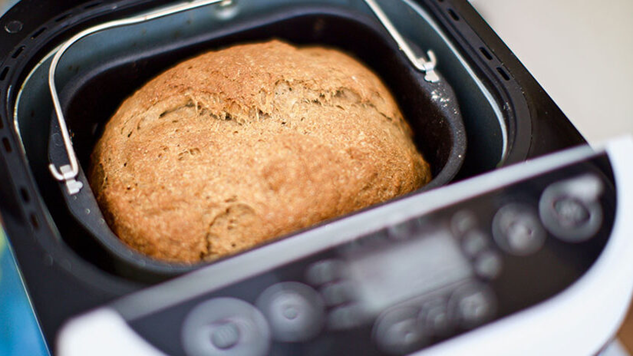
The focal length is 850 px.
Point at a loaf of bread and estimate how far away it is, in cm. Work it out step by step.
Location: (249, 149)
Opposite edges: (92, 185), (403, 119)
Apparent size = sqrt((403 - 92)^2 + (185 - 119)^2) = 318 px
Real size ≈ 14.9 cm
Distance = focal length * real size / apparent size = 850 * 14.9 / 318 = 39.8 cm
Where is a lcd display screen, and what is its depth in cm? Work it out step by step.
Location: (407, 270)
Opposite edges: (356, 283), (462, 254)
Apparent size = sqrt((462 - 356)^2 + (283 - 254)^2) = 110 px
Real size ≈ 4.2 cm
Distance = focal length * real size / apparent size = 850 * 4.2 / 110 = 32.5 cm
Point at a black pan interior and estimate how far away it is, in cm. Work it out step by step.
Location: (283, 25)
Opposite edges: (52, 145), (444, 82)
Apparent size = sqrt((444 - 52)^2 + (145 - 82)^2) = 397 px
Real size ≈ 20.6 cm
Distance = focal length * real size / apparent size = 850 * 20.6 / 397 = 44.1 cm
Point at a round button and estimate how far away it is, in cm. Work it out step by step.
Location: (292, 311)
Opposite edges: (264, 291), (319, 331)
Apparent size = sqrt((319 - 264)^2 + (331 - 291)^2) = 68 px
Real size ≈ 2.6 cm
Distance = focal length * real size / apparent size = 850 * 2.6 / 68 = 32.5 cm
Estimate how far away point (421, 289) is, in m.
0.323
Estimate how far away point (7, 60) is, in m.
0.412
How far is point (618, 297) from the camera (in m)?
0.329
